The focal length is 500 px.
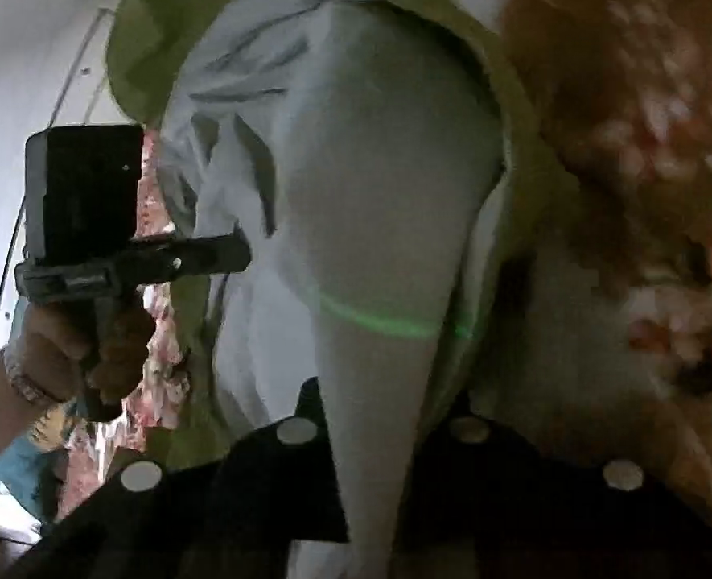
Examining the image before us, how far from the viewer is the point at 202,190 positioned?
22.6cm

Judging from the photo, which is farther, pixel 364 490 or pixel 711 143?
pixel 711 143

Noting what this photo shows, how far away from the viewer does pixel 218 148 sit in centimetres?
21.6

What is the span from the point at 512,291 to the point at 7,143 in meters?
1.238

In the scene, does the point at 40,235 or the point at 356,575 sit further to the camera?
the point at 40,235

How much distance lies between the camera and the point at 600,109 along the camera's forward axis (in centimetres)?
15.0

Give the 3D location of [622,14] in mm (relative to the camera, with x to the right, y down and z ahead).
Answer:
(94, -94, 135)

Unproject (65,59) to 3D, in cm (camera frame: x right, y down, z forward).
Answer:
(-70.9, -51.4, 93.8)

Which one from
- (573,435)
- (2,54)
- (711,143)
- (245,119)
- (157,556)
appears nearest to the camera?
(157,556)

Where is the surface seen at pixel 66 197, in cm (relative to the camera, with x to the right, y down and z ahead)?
(-16.5, -4.6, 24.2)

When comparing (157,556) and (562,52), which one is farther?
(562,52)

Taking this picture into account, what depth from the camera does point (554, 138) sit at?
6.70 inches

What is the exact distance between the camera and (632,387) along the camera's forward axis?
13.4 cm

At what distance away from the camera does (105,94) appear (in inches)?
39.15

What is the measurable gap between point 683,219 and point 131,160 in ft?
0.969

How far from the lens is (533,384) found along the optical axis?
165mm

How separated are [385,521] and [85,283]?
202mm

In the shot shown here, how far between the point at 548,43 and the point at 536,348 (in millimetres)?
118

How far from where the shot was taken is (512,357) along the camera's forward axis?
0.175 m

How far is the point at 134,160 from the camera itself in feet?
0.935

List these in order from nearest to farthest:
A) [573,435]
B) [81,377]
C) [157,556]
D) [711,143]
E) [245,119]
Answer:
[157,556] → [711,143] → [573,435] → [245,119] → [81,377]

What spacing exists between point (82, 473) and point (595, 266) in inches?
38.66

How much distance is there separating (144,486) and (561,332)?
138 millimetres
